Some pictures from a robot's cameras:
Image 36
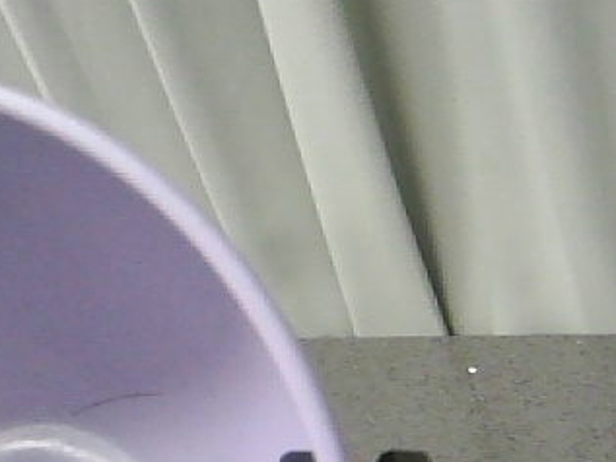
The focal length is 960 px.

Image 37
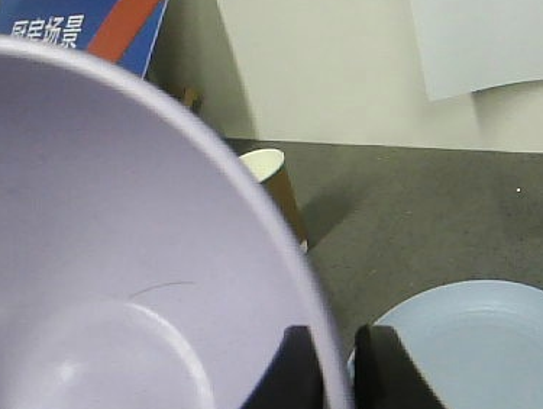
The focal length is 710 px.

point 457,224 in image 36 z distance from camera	821 millimeters
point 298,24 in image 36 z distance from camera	739 millimeters
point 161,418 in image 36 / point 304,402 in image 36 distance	67 millimeters
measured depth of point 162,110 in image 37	120 millimeters
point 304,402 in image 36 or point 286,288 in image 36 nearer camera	point 304,402 in image 36
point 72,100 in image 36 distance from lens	869 millimeters
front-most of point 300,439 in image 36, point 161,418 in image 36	point 300,439 in image 36
